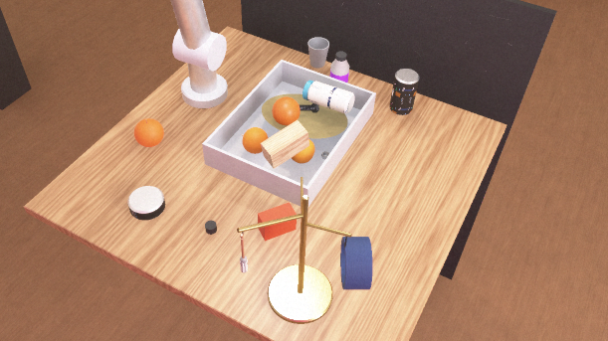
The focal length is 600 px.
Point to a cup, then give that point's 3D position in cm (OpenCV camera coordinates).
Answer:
[317,51], at (4.1, -35.5, 177.4)

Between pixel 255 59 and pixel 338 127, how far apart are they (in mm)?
417

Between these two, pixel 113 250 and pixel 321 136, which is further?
pixel 321 136

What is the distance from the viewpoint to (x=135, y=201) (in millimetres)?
1412

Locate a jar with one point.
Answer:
[328, 96]

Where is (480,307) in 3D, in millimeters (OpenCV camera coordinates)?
(687, 536, 2362)

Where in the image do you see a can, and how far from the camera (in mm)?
(404, 91), 1630 mm

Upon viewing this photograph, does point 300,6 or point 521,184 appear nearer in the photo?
point 300,6

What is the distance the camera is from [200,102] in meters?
1.67

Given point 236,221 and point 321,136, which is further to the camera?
point 321,136

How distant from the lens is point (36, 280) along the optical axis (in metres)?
2.37

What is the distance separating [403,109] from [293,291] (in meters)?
0.65

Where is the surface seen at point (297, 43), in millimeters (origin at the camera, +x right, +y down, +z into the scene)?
(-24, -429, 2009)

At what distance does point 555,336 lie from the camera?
7.517ft

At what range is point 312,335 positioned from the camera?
123.7 centimetres

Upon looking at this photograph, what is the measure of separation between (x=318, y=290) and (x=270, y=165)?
39.2 cm

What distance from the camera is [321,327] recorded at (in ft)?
4.10

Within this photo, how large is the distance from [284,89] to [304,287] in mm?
672

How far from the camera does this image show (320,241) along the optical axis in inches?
54.98

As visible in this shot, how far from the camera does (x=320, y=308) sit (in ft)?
4.14
